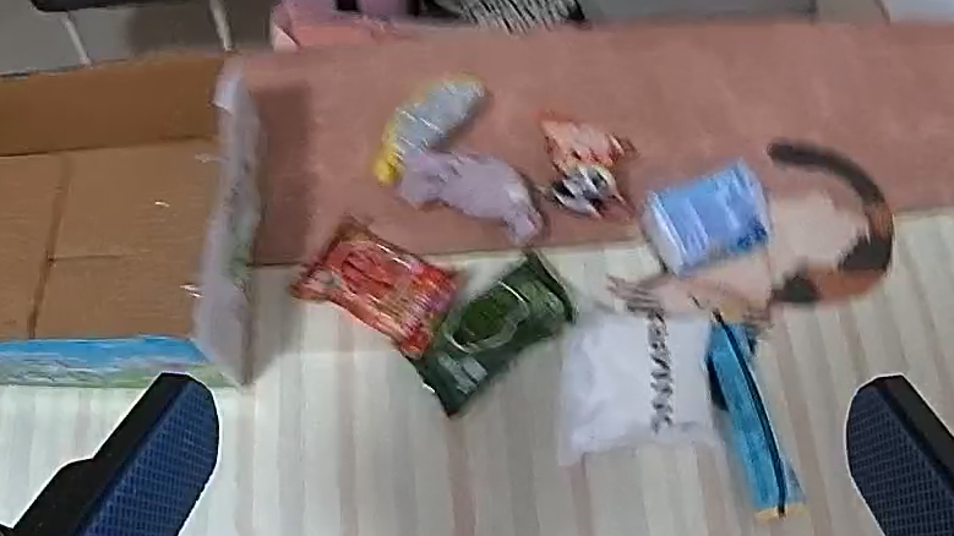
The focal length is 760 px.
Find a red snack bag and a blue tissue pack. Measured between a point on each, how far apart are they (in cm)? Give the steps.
Red snack bag: at (374, 289), depth: about 54.5 cm
Blue tissue pack: at (710, 215), depth: about 55.8 cm
Gap in the image plane: about 25.6 cm
Depth gap = 55.8 - 54.5 = 1.3 cm
Distance = sqrt(gap in the image plane^2 + depth gap^2) = sqrt(25.6^2 + 1.3^2) = 25.6 cm
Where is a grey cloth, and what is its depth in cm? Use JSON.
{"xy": [472, 185], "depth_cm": 56.9}
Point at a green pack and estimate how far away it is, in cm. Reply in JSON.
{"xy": [496, 332], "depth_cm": 51.3}
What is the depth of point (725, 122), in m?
0.65
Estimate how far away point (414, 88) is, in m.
0.66
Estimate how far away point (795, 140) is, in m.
0.64
